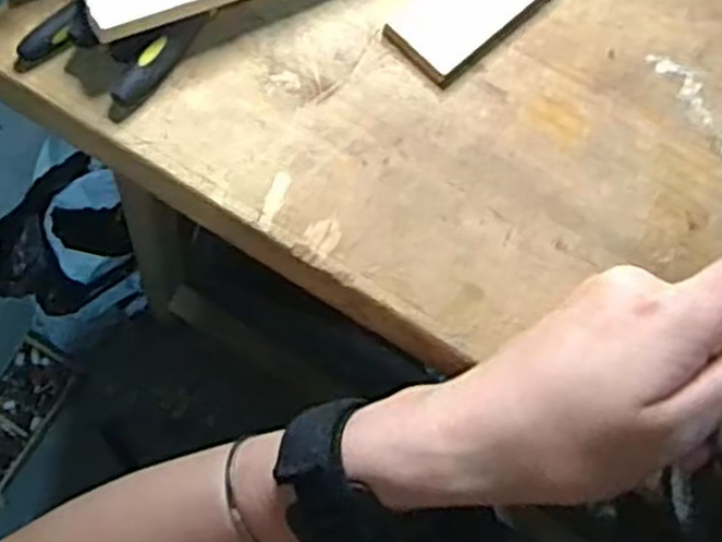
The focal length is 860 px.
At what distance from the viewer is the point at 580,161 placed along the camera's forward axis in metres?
0.38

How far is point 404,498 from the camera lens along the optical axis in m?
0.30

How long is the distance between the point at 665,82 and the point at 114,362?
661mm

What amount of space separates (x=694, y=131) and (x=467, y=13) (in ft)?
0.34

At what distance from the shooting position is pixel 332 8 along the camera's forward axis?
0.38 metres

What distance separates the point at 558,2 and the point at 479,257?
125 millimetres

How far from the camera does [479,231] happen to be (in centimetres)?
35.8

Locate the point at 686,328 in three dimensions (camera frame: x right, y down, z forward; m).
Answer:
(0.094, 0.017, 0.278)

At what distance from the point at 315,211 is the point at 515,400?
0.363ft

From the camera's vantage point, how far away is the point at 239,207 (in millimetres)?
345

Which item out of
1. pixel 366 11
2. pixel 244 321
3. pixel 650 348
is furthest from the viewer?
pixel 244 321

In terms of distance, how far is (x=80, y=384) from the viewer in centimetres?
88.2

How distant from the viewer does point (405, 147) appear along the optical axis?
365 millimetres

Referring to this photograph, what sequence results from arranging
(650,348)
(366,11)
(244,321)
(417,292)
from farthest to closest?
(244,321)
(366,11)
(417,292)
(650,348)

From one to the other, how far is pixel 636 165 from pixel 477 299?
0.296 feet

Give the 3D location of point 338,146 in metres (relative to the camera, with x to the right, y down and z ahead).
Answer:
(-0.011, -0.051, 0.360)

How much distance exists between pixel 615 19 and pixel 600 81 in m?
0.03

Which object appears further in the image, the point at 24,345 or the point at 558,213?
the point at 24,345

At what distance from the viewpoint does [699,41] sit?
400 millimetres

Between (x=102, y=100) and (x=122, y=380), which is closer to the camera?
(x=102, y=100)

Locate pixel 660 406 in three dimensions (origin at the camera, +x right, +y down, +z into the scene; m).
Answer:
(0.085, 0.040, 0.274)

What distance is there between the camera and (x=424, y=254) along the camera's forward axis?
352mm

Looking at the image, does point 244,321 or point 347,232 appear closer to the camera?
point 347,232
